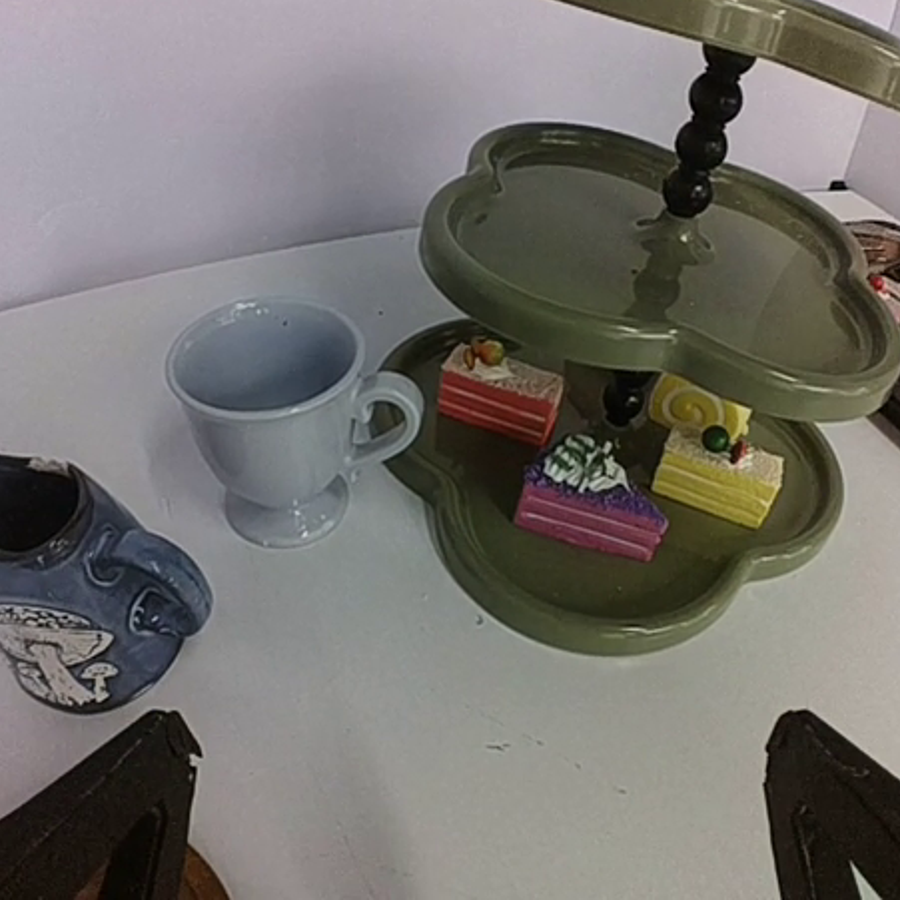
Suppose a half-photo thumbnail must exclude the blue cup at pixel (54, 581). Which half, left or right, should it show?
right
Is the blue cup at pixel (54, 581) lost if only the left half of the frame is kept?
no
